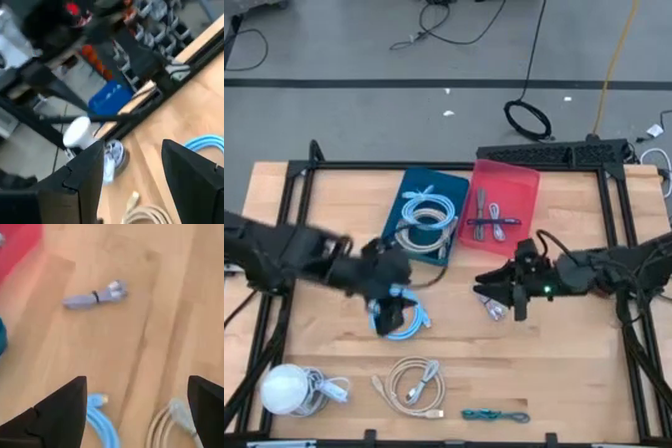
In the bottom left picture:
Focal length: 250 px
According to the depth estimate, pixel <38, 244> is 42.2 cm from the camera.
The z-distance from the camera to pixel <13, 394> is 34.1 cm.
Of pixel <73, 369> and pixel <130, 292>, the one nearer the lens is pixel <73, 369>.
